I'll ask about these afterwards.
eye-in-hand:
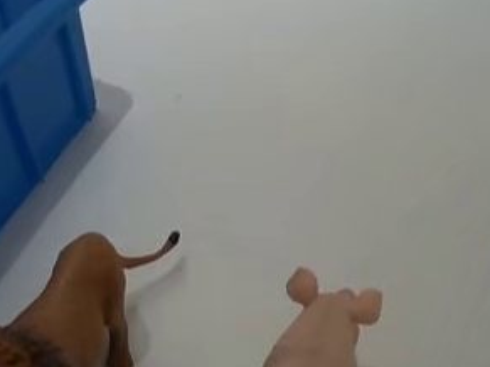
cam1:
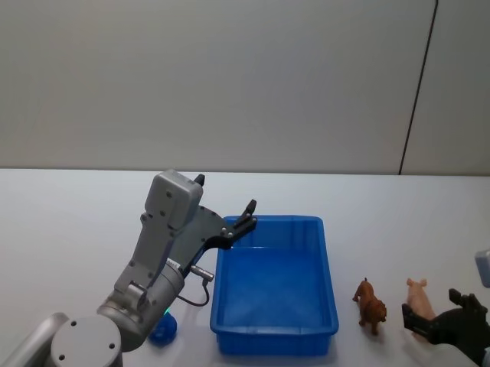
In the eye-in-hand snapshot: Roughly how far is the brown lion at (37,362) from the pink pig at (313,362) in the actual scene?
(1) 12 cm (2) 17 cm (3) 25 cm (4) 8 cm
(4) 8 cm
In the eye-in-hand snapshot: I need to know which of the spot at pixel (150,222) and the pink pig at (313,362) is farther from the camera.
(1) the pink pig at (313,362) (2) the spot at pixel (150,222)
(2) the spot at pixel (150,222)
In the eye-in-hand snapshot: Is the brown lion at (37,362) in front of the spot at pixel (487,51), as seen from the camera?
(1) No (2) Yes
(2) Yes
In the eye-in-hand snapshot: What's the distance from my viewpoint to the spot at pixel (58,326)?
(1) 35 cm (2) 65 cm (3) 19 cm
(3) 19 cm
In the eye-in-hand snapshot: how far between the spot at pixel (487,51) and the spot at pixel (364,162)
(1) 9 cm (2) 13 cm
(2) 13 cm
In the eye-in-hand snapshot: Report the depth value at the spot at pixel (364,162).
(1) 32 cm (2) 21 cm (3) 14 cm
(1) 32 cm
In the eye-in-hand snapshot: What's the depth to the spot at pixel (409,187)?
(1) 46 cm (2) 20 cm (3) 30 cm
(3) 30 cm
